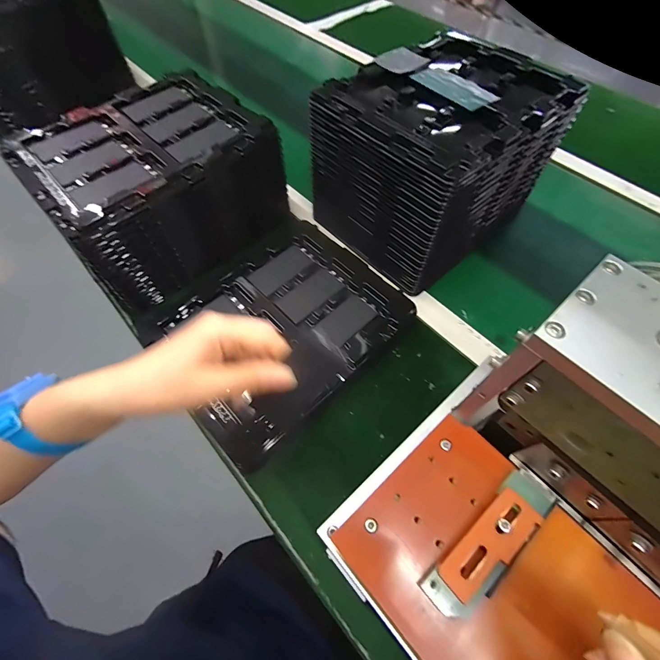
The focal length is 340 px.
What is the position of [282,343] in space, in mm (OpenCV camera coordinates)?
(-36, 11, 263)

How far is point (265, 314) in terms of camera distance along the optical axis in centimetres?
42.3

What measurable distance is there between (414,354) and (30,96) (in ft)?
2.929

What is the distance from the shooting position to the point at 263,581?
0.418 meters

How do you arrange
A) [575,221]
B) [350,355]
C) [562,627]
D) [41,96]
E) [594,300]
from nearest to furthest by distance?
[594,300] → [562,627] → [350,355] → [575,221] → [41,96]

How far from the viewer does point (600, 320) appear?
0.579 feet

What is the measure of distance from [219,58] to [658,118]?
1.272 metres

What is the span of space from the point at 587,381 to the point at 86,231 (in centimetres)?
43.7

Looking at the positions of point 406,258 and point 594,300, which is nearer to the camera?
point 594,300

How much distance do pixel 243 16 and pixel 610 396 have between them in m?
1.429

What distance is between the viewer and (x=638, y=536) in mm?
212

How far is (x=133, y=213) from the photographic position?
37.4 centimetres

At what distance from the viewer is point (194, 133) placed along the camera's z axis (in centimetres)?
43.4

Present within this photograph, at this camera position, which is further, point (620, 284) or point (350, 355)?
point (350, 355)

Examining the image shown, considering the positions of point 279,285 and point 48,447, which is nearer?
point 48,447

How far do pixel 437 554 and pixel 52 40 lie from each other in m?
0.984

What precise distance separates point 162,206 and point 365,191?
0.241 meters

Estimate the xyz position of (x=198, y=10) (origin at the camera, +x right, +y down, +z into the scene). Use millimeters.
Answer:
(-428, -1040, 1116)

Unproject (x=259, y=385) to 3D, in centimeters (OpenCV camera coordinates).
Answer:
(-5.0, 4.0, 24.5)

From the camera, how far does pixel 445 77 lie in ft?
1.369

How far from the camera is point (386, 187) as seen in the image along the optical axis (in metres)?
0.400

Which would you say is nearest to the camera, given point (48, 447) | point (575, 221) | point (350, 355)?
point (48, 447)

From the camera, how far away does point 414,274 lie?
44.5cm
